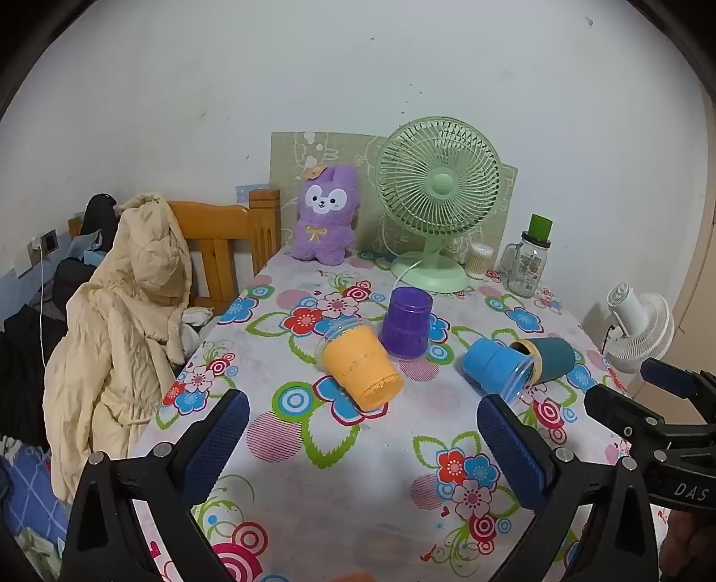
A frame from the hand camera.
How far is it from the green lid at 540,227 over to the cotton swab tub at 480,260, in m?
~0.167 m.
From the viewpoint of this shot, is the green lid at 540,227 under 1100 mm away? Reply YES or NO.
YES.
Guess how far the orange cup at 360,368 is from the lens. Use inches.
~10.6 in.
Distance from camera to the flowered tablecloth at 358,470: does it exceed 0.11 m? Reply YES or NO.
YES.
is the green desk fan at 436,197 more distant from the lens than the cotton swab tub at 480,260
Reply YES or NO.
NO.
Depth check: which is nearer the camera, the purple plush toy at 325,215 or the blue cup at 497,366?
The blue cup.
